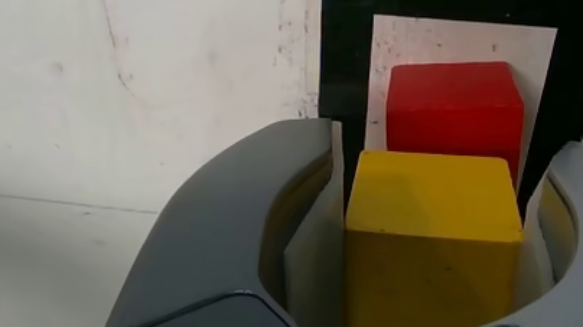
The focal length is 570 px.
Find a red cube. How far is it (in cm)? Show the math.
Pixel: (456, 108)
Opposite edges: (385, 115), (523, 123)
Size in pixels = sqrt((523 - 385)^2 + (123 - 115)^2) = 138 px
Physical size: about 3.8 cm
Depth = focal length * physical size / size in pixels = 570 * 3.8 / 138 = 15.7 cm
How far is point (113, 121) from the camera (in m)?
0.225
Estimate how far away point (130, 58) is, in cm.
21.0
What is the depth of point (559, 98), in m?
0.196
